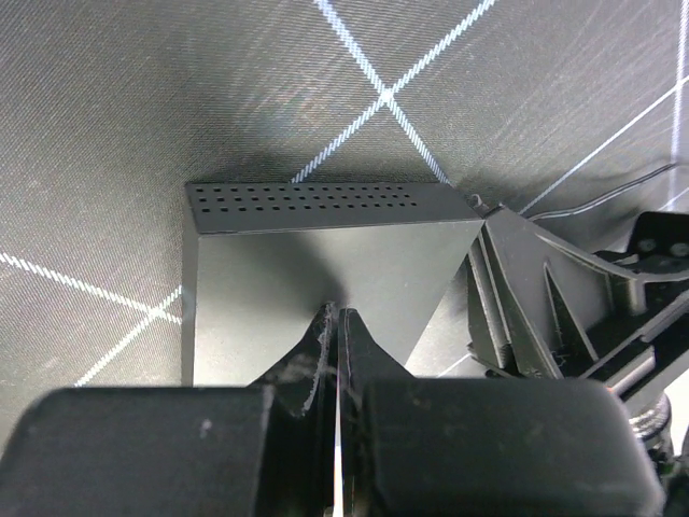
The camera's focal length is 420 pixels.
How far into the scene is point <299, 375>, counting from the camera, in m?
I'd estimate 0.084 meters.
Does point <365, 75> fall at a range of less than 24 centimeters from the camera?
Yes.
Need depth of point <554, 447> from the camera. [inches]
Close to 1.2 inches.
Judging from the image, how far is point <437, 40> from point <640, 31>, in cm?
About 9.1 centimeters, straight-line.
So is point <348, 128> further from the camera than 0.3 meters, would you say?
No.
